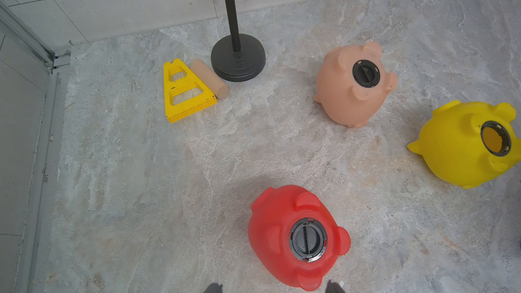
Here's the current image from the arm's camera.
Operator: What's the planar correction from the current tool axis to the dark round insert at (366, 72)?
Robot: Right by 13.7 cm; up by 7.0 cm.
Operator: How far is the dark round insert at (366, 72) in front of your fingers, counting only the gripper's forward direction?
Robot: 28.0 cm.
